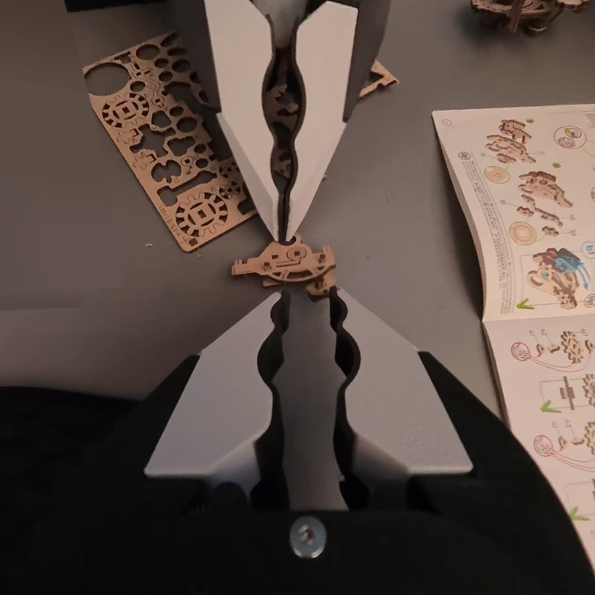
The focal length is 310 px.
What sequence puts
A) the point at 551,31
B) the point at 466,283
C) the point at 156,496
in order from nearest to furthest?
the point at 156,496, the point at 466,283, the point at 551,31

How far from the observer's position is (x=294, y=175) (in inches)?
6.38

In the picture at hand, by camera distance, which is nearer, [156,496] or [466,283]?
[156,496]

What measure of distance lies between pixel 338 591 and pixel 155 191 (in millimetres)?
211

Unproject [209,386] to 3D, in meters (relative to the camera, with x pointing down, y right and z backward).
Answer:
(0.024, -0.023, -0.084)

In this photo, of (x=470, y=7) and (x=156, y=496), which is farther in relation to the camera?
(x=470, y=7)

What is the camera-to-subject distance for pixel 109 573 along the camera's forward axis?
0.045 m

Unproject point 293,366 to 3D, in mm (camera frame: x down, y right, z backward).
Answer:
(38, -2, -164)

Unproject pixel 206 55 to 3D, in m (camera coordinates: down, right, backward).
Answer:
(-0.099, -0.037, -0.139)

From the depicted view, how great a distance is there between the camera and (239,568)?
0.044 metres

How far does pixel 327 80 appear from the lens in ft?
0.482

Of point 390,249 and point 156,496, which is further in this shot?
point 390,249

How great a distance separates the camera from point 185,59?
239mm

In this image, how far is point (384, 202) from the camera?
0.198 meters

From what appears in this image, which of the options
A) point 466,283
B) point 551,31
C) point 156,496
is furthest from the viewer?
point 551,31

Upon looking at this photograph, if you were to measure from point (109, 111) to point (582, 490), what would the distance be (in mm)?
349

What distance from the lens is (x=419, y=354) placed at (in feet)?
0.301

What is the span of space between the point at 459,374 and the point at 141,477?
0.504 ft

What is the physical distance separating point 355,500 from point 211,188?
0.623 ft

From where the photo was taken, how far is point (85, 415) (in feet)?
0.459

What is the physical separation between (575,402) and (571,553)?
144 millimetres

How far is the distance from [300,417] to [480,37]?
0.305 m

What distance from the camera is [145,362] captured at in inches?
6.57
